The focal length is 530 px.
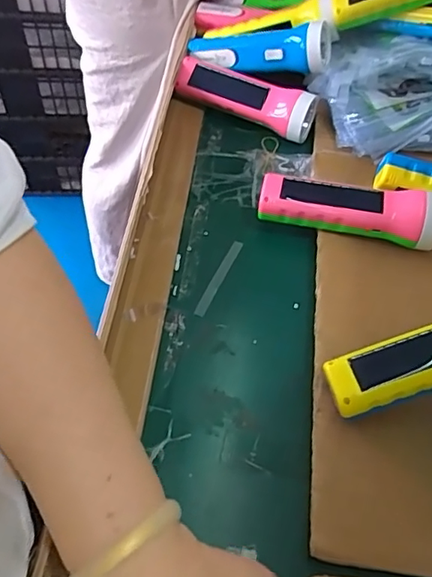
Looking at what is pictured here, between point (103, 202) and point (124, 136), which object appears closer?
point (124, 136)

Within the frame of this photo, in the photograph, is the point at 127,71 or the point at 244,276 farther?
the point at 127,71

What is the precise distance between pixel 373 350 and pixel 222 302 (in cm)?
14.5

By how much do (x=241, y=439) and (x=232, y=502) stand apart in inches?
1.79

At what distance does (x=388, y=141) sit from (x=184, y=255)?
0.792 feet

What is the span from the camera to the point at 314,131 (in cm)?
56.8

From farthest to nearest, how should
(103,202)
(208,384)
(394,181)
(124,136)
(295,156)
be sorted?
(103,202), (124,136), (295,156), (394,181), (208,384)

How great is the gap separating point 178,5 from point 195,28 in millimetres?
56

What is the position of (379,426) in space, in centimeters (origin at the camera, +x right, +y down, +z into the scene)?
(12.1, 10.1, 39.3)

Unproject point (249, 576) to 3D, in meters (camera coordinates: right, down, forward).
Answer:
(0.018, 0.152, 0.288)

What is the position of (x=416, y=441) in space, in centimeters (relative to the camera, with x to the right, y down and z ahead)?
(14.7, 11.2, 39.0)

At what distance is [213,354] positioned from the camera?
1.466ft

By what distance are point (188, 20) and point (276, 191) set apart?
1.044 feet

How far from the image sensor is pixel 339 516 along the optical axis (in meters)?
0.36

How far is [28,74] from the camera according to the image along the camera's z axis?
1151mm

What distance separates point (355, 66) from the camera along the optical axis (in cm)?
53.7

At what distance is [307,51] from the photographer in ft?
1.86

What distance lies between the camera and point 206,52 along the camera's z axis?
60.7 centimetres

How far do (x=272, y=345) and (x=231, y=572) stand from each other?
0.630 feet

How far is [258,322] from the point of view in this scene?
0.46 meters

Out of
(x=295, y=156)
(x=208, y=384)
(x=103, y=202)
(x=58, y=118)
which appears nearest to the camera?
(x=208, y=384)

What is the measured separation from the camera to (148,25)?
70.1cm

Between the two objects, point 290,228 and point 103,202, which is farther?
point 103,202
